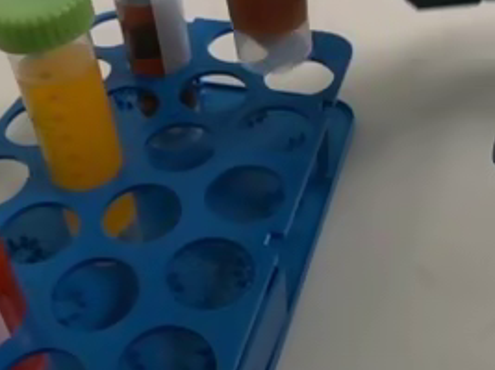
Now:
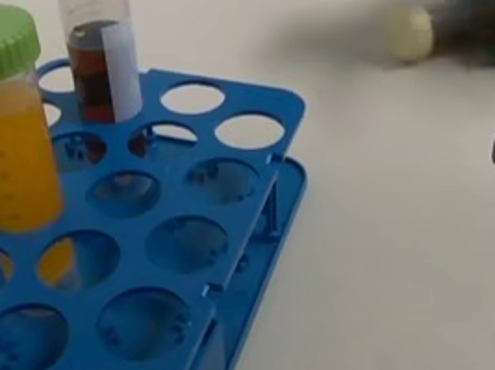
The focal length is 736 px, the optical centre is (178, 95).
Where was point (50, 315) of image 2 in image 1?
[119, 267]
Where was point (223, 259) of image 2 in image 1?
[282, 208]
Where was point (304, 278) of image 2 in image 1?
[353, 209]
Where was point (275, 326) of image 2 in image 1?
[331, 257]
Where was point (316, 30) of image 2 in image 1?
out of view
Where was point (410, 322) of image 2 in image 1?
[459, 243]
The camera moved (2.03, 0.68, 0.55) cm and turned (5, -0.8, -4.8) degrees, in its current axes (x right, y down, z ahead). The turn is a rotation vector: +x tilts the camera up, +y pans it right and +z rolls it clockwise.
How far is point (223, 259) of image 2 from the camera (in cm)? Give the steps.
Same point in image 1: (282, 208)
Lens distortion: small
Corrected for the turn = (282, 208) rotated by (-5, 0.8, 4.8) degrees = (282, 284)
Shift in x = 282 - 223 = 59 px
Pixels from centre = 282 - 178 = 104 px
Depth = (focal length × move right - pixels from centre × move ahead) / shift = (736 × 2.03 - 104 × 0.55) / 59 = (1494.08 - 57.2) / 59 = 1436.88 / 59 = 24.4 cm
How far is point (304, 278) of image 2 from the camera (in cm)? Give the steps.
Same point in image 1: (353, 209)
Lens distortion: small
Corrected for the turn = (353, 209) rotated by (-5, 0.8, 4.8) degrees = (354, 291)
Shift in x = 354 - 304 = 50 px
Pixels from centre = 354 - 178 = 176 px
Depth = (focal length × move right - pixels from centre × move ahead) / shift = (736 × 2.03 - 176 × 0.55) / 50 = (1494.08 - 96.8) / 50 = 1397.28 / 50 = 27.9 cm
